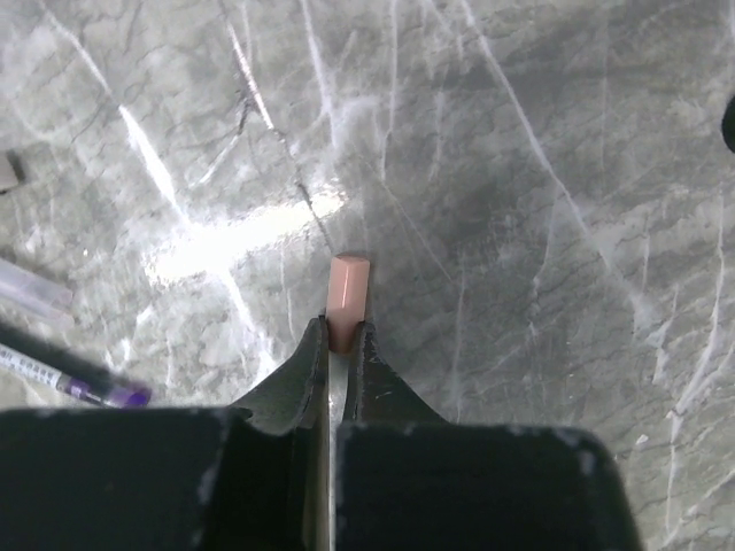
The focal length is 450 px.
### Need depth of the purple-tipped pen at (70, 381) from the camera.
approximately 15.5 cm

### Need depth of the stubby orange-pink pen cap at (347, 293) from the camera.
approximately 14.3 cm

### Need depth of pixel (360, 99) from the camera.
approximately 13.9 cm

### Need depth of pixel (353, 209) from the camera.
approximately 14.6 cm

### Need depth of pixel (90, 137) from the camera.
approximately 14.4 cm

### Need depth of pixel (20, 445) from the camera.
approximately 3.2 cm

